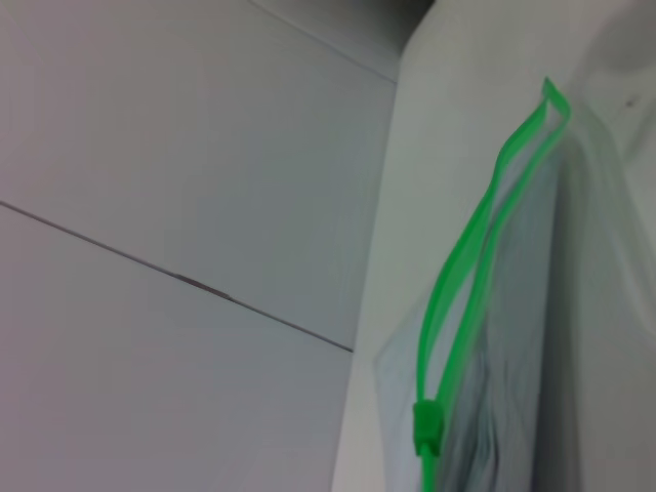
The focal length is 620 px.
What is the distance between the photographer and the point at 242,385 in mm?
508

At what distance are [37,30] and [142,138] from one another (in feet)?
0.470

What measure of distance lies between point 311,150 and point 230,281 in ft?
0.653

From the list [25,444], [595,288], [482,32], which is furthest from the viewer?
[482,32]

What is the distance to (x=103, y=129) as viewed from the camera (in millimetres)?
569

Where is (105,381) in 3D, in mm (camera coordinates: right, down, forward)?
(-159, 98, 462)

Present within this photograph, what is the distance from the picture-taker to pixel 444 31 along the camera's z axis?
70.0cm

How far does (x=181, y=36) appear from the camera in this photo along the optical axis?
67.3 centimetres

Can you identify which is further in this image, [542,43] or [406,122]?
[406,122]

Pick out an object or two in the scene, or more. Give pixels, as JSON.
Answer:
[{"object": "small slider", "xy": [427, 426]}]

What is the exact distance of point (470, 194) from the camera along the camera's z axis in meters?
0.471

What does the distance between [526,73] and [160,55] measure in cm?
37.1

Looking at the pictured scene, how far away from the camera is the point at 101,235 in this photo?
1.699 feet

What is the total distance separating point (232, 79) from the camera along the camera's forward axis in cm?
67.7

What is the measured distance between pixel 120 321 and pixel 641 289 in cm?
36.7

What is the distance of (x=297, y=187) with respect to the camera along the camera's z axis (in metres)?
0.644

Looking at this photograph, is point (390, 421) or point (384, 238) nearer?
point (390, 421)

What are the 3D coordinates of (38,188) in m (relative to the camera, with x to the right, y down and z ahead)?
(-0.230, -0.049, 0.513)
